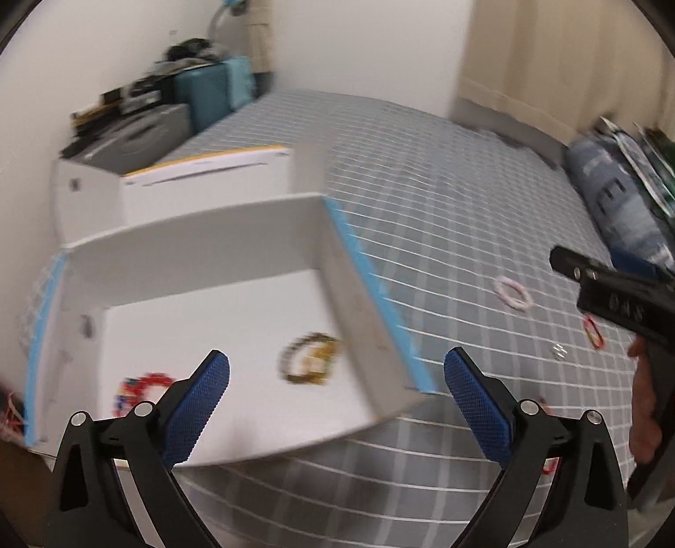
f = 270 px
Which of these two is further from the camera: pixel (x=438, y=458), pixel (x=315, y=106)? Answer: pixel (x=315, y=106)
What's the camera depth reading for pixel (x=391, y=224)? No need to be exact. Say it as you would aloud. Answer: forty-eight centimetres
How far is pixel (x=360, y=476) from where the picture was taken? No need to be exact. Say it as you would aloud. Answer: twenty centimetres
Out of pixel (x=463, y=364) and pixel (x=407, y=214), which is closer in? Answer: pixel (x=463, y=364)
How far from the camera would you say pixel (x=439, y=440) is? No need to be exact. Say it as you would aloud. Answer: twenty-three centimetres
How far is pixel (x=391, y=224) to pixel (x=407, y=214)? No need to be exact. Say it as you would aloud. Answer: six centimetres
